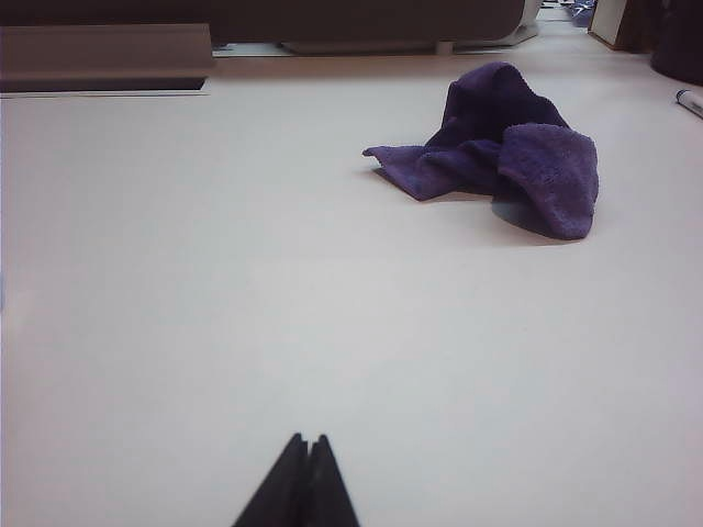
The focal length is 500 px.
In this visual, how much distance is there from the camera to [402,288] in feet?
1.035

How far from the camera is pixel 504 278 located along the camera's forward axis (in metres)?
0.323

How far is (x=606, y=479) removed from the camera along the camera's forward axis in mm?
216

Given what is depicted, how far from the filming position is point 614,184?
0.420 m

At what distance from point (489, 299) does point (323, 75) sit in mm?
454

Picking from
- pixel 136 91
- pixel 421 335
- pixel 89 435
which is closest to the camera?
pixel 89 435

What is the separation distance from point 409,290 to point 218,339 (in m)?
0.118

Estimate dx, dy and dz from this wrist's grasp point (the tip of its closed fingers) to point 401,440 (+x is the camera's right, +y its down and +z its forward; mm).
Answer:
(29, 45, 135)

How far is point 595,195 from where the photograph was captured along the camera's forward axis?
0.372m

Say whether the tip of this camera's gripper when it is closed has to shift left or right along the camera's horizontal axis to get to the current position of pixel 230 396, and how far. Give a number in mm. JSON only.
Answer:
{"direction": "left", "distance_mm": 55}

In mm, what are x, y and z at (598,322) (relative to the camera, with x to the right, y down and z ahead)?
(139, 35, 291)

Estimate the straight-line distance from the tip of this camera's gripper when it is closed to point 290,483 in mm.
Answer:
14

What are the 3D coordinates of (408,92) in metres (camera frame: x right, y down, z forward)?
(0.060, -0.202, 0.597)

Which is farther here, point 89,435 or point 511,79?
point 511,79

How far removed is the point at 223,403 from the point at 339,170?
0.823 ft

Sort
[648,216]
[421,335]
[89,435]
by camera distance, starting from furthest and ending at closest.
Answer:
[648,216], [421,335], [89,435]

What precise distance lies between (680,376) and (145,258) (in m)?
0.328

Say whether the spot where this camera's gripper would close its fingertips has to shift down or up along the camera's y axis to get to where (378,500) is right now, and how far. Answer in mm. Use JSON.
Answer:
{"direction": "down", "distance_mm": 62}

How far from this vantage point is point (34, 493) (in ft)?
0.692

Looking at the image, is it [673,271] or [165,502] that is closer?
[165,502]

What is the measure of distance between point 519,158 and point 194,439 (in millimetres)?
273

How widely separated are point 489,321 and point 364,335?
7.4cm

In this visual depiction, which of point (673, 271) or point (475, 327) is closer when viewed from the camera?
point (475, 327)

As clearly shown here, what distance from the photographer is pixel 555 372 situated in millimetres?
262

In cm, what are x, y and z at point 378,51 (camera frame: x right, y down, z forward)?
(3.0, -30.4, 72.3)

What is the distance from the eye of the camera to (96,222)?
376 mm

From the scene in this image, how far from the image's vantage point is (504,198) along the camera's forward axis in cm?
39.5
